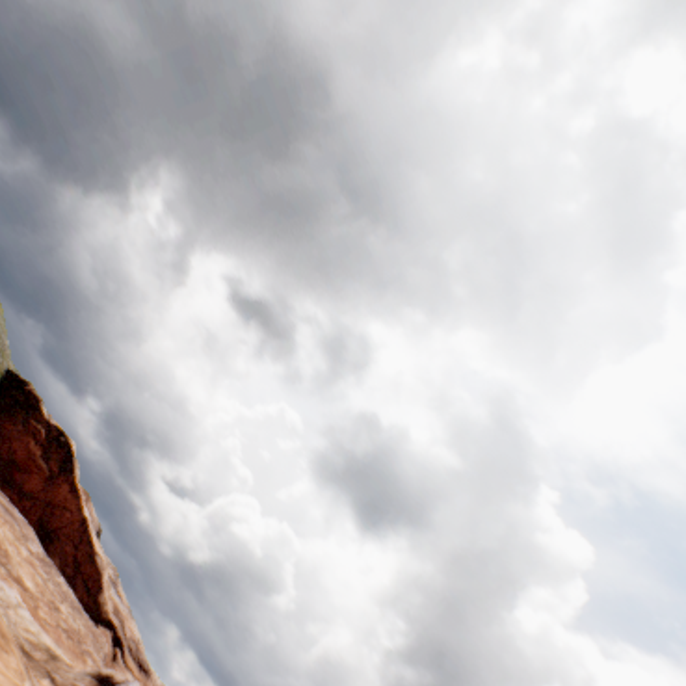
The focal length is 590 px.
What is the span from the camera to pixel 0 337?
57.3m

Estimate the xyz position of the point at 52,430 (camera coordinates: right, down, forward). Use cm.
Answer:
(-2817, 845, 5417)

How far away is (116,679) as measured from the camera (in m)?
25.2

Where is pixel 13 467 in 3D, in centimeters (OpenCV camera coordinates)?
(-2965, 1115, 4995)

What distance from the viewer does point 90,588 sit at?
50945mm

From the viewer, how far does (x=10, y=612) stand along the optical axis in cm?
2543

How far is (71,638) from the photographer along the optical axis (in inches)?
1208

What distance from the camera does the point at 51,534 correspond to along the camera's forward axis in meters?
49.4

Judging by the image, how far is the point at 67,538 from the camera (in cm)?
5029

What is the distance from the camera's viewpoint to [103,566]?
52350 millimetres

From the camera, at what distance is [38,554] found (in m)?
35.3
